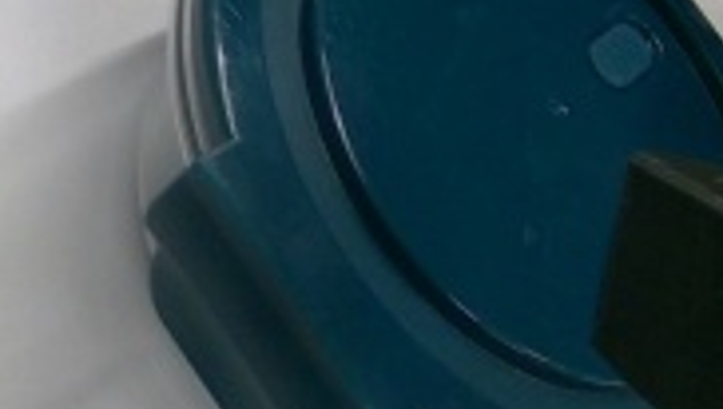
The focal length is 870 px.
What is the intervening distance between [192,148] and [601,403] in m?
0.081

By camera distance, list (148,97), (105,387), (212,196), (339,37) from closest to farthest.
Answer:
(212,196) < (339,37) < (105,387) < (148,97)

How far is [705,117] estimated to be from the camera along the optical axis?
21.0cm

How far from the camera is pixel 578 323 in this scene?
0.517 feet

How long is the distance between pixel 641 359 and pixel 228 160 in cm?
6.2

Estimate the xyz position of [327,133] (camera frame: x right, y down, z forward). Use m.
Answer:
(-0.006, -0.012, 0.143)

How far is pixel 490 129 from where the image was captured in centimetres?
16.5

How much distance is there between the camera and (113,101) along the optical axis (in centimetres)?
20.5

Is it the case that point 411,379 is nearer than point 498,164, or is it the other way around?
point 411,379

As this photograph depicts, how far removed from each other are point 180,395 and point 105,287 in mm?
29

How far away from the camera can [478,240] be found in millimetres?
151

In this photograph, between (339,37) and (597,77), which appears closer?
(339,37)

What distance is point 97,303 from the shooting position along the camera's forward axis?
18.0 cm

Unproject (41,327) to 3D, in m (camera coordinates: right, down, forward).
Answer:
(-0.066, 0.026, 0.170)

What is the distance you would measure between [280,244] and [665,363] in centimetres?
5.5

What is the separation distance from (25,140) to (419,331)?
103 mm

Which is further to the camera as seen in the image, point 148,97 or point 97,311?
point 148,97

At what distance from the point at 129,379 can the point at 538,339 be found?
8.4 centimetres

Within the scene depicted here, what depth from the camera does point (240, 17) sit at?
14.2cm

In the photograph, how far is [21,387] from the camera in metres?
0.163

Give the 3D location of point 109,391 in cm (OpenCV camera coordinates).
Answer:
(-5.3, 3.9, 17.4)

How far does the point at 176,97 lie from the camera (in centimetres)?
14.2

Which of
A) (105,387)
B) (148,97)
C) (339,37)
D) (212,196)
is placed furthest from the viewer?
(148,97)
